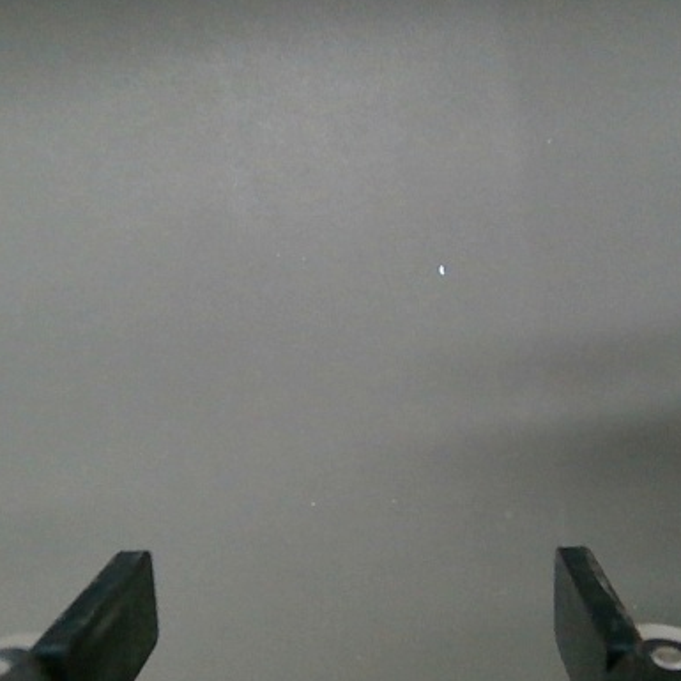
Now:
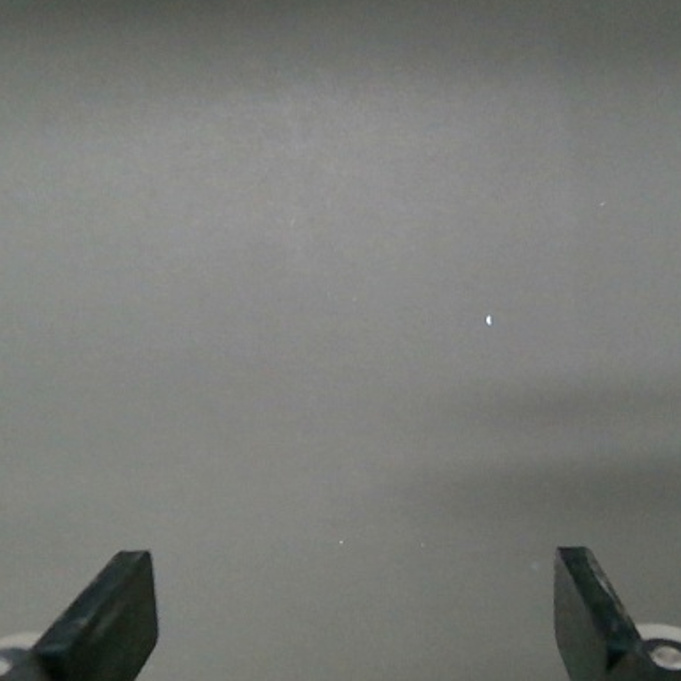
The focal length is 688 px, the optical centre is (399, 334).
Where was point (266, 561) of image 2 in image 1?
[240, 528]
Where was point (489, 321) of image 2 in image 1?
[442, 271]
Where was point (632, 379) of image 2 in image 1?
[592, 320]
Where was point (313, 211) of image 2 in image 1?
[255, 171]
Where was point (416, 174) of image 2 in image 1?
[356, 124]
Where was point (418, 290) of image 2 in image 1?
[367, 245]
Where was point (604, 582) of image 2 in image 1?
on the gripper
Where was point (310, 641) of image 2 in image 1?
[290, 602]
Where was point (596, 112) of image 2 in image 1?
[537, 45]
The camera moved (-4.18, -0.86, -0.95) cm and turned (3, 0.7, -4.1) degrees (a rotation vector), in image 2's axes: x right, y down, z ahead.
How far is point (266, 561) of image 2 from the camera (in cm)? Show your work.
Same point in image 1: (240, 528)
Lens distortion: small
Without the rotation = (240, 528) rotated by (-3, -0.7, 4.1) degrees = (213, 556)
Disparity in x = 213 - 266 = -53 px
Pixels from centre = 213 - 399 = -186 px
Depth = (focal length * move right - pixels from centre * move ahead) / disparity = (688 * (-4.18) - (-186) * (-0.95)) / (-53) = (-2875.84 - 176.7) / (-53) = -3052.54 / (-53) = 57.6 cm
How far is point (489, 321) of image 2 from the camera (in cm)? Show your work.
Same point in image 1: (442, 271)
Lens distortion: small
Without the rotation = (442, 271) rotated by (-3, -0.7, 4.1) degrees = (437, 310)
Disparity in x = 437 - 489 = -52 px
Pixels from centre = 437 - 399 = 38 px
Depth = (focal length * move right - pixels from centre * move ahead) / disparity = (688 * (-4.18) - 38 * (-0.95)) / (-52) = (-2875.84 - (-36.1)) / (-52) = -2839.74 / (-52) = 54.6 cm
